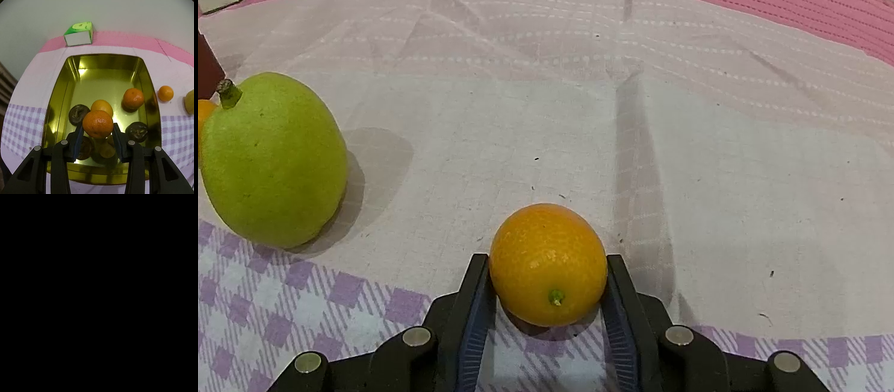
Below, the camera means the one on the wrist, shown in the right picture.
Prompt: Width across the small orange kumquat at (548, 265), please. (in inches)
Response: The small orange kumquat at (548, 265) is roughly 1.3 inches across.

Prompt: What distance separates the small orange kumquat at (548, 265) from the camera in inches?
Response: In this image, the depth of the small orange kumquat at (548, 265) is roughly 3.8 inches.

